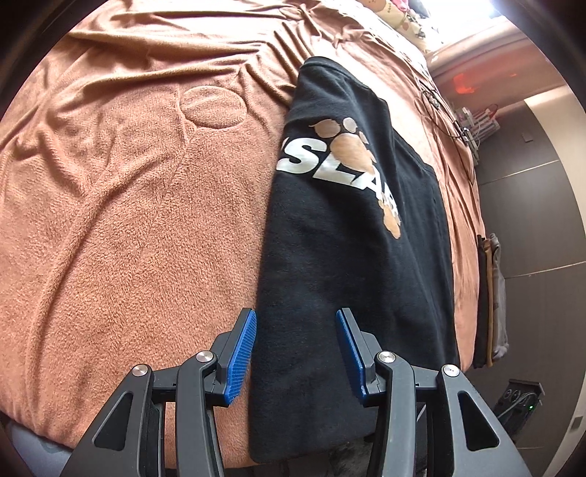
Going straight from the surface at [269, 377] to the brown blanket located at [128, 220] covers 0.12 m.
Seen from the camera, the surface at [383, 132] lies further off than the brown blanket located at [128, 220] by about 0.10 m.
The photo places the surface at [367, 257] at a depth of 0.15 m.
